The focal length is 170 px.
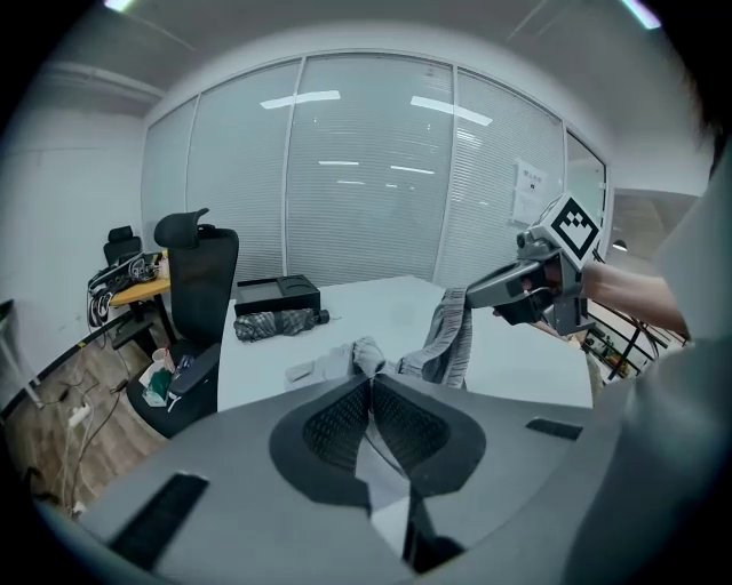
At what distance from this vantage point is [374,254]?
1145mm

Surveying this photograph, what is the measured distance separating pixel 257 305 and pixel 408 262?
966 millimetres

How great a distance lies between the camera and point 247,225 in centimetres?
109.3

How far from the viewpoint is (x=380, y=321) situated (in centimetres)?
53.9

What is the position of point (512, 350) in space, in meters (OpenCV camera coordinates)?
(0.447, 0.178, 0.427)

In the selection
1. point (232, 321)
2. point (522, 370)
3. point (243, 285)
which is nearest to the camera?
point (522, 370)

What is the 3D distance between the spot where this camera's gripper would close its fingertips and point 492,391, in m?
0.36

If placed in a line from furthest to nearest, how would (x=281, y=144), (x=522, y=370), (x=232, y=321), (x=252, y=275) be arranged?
(x=252, y=275) > (x=281, y=144) > (x=232, y=321) > (x=522, y=370)

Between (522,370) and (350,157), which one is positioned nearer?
(522,370)

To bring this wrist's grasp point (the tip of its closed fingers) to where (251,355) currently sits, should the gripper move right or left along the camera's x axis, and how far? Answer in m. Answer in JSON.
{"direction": "left", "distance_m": 0.275}

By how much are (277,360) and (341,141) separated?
1238mm

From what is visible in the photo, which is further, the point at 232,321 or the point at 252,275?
the point at 252,275

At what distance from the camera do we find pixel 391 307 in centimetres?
63.5

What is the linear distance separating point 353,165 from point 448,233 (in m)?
0.76

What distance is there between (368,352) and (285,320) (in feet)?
0.76

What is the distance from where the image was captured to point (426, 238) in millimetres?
1090

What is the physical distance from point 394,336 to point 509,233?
1.26m

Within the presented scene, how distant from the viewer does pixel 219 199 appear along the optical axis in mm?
1010

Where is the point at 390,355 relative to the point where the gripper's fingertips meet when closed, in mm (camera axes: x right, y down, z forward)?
(47, 99, 289)

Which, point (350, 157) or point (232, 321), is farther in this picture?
point (350, 157)

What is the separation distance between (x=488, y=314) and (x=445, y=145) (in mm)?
1064

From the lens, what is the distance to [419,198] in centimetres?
100.0

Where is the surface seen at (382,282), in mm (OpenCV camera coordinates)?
(78, -52, 903)

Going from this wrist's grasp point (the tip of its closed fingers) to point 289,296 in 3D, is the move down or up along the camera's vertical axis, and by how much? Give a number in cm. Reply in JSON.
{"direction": "up", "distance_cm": 4.2}

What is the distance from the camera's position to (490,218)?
3.318 ft

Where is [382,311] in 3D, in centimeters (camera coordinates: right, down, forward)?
(5.2, 6.7, 60.8)

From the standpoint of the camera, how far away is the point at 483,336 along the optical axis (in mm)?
493
